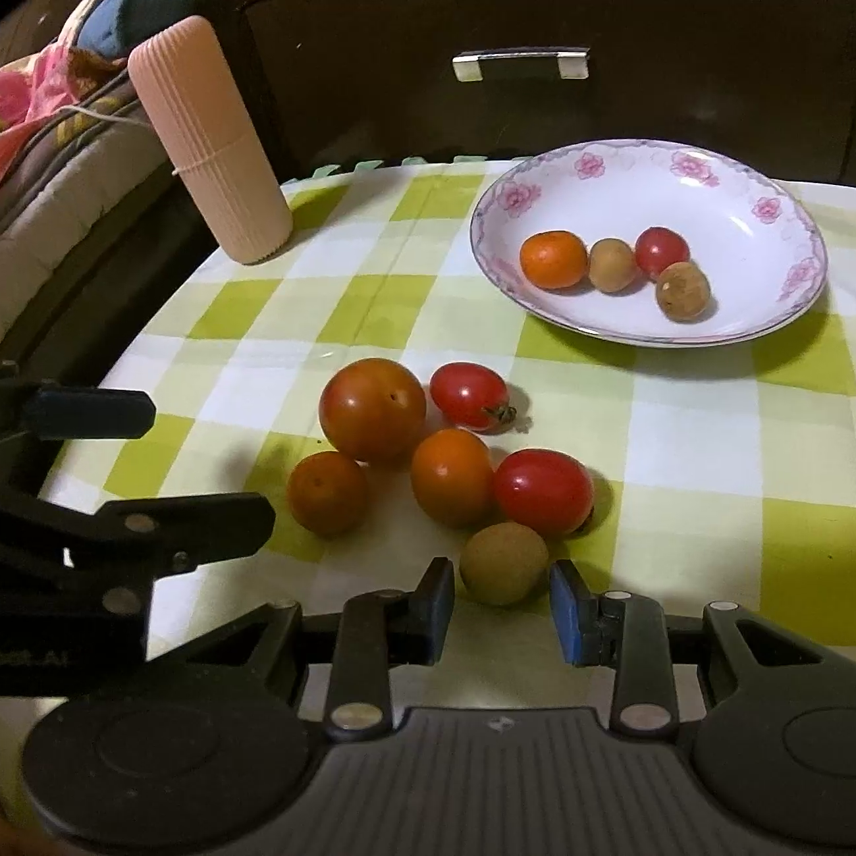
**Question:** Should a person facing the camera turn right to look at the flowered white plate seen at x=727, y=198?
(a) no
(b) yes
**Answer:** a

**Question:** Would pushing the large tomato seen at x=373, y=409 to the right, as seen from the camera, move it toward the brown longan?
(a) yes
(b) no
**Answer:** a

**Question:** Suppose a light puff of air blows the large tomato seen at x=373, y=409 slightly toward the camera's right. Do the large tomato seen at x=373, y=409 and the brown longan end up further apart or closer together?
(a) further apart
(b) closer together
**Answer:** b

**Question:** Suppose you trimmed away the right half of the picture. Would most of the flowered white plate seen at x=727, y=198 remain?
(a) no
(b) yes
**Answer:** a

